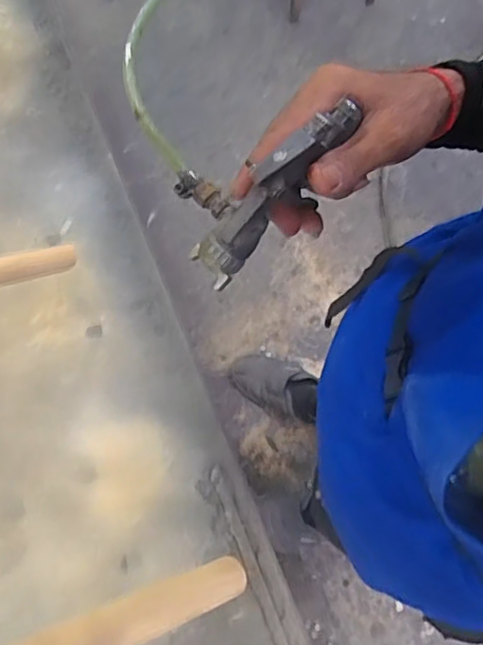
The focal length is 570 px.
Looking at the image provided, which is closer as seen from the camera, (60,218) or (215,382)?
(60,218)

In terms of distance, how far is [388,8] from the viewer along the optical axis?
1.624 meters

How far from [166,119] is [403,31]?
0.790 metres

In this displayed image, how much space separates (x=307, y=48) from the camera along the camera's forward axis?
5.564 feet

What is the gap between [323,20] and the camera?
166.6 cm

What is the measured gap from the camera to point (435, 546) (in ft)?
1.494

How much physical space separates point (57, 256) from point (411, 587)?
1.871 ft

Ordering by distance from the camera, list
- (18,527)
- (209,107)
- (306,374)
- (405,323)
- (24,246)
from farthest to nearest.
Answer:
1. (209,107)
2. (306,374)
3. (24,246)
4. (18,527)
5. (405,323)

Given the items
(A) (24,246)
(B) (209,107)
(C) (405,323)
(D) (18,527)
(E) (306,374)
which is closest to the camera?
(C) (405,323)

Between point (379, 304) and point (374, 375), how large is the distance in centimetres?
6.5

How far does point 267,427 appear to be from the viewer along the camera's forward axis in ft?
4.641

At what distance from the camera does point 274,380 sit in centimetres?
138.1

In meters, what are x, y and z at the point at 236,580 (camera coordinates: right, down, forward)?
(-0.009, 0.271, 0.690)

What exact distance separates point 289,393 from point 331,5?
3.912ft

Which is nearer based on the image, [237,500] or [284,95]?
[237,500]

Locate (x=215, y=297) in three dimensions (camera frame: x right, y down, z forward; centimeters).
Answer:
(-6.9, -7.1, 147.8)

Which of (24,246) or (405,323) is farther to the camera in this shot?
(24,246)

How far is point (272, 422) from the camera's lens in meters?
1.418

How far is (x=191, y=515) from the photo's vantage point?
0.997 meters

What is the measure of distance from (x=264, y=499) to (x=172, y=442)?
42.6cm

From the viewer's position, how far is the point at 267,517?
1328 mm

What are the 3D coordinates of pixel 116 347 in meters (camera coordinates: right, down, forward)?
(-0.227, 0.040, 1.034)

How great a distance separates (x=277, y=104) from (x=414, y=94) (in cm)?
146.5
